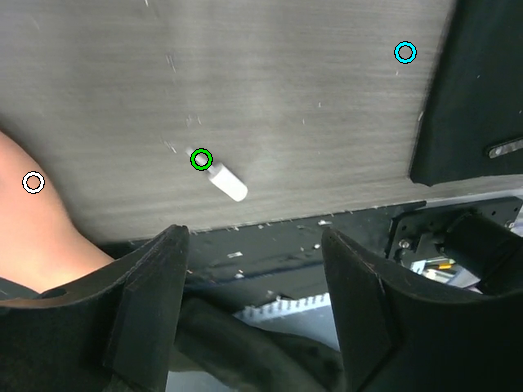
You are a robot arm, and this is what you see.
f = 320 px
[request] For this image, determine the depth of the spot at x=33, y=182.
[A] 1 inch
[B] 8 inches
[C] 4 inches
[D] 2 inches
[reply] B
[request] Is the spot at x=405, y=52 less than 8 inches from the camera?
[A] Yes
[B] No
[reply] B
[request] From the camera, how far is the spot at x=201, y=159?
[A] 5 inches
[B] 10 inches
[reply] B
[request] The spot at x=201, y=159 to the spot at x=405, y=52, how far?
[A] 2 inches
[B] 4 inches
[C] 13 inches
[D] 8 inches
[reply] D
